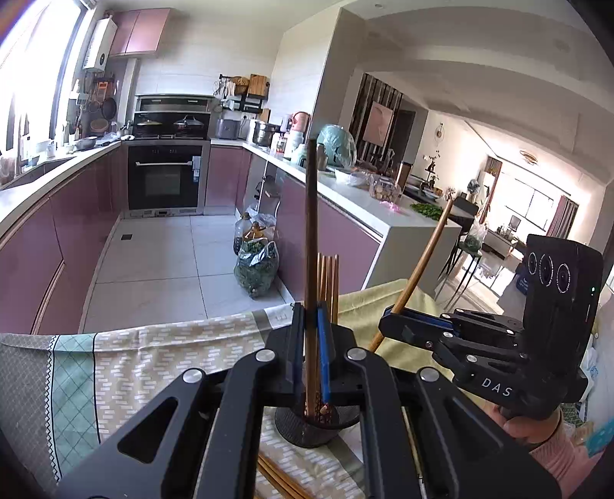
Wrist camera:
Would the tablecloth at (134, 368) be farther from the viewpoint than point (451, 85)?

No

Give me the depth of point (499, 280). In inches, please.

From where the picture was taken, point (499, 280) is about 130.7 in away.

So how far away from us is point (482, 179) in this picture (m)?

The distance from the camera to point (482, 179) is 5.346 m.

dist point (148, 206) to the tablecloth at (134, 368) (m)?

The segment joining point (148, 206) and the tablecloth at (134, 368) has a length of 2.276 m.

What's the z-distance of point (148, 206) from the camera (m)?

The distance between the lens and point (148, 206) is 1.945 m.

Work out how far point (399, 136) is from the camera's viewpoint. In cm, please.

Looking through the camera, point (399, 136) is about 385.1 cm away.

